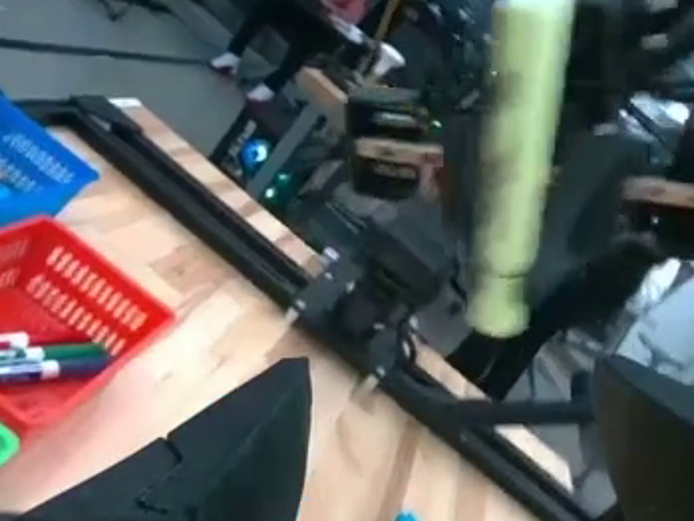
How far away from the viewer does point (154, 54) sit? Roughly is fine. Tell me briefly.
The estimated depth of point (154, 54) from the camera is 390 centimetres.
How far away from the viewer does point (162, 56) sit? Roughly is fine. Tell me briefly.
The estimated depth of point (162, 56) from the camera is 395 centimetres.
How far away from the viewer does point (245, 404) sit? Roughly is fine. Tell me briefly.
The estimated depth of point (245, 404) from the camera is 9 centimetres.
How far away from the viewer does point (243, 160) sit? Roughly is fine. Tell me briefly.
The estimated depth of point (243, 160) from the camera is 256 centimetres.
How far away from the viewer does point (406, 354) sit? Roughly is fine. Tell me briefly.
The estimated depth of point (406, 354) from the camera is 71 centimetres.
